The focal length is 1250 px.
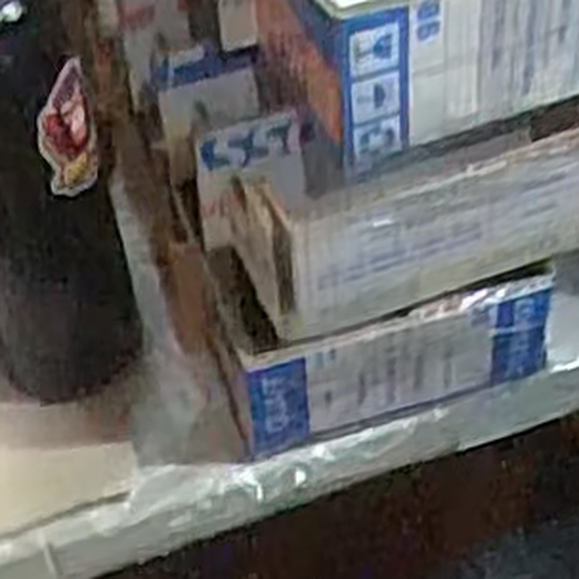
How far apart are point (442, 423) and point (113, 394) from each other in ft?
0.56

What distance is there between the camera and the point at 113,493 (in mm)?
600

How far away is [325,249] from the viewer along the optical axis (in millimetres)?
514

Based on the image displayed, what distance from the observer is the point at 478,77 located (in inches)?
19.21

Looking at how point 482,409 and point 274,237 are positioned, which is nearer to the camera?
point 274,237

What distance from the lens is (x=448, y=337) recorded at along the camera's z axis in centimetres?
57.8

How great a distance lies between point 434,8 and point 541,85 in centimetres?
7.4

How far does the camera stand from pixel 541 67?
1.647 feet

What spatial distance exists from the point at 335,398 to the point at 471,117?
0.502 ft

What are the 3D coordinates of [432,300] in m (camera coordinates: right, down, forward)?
(0.065, 0.005, 0.567)

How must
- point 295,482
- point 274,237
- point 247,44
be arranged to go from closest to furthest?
1. point 274,237
2. point 247,44
3. point 295,482

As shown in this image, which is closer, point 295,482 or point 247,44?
point 247,44

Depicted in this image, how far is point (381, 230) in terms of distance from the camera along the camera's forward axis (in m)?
0.52

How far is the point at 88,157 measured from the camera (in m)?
0.54

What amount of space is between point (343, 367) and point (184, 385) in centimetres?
9.8

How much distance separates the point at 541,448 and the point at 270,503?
171mm

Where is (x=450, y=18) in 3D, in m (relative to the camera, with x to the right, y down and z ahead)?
(0.058, -0.098, 0.463)

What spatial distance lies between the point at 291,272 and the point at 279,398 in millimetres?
82

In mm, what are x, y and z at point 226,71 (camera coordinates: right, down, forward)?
(-28, -97, 572)

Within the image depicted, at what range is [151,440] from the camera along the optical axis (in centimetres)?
62.7

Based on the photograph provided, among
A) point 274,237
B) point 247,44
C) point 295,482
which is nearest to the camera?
point 274,237

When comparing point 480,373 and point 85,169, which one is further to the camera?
point 480,373

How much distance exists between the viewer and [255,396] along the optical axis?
573 mm
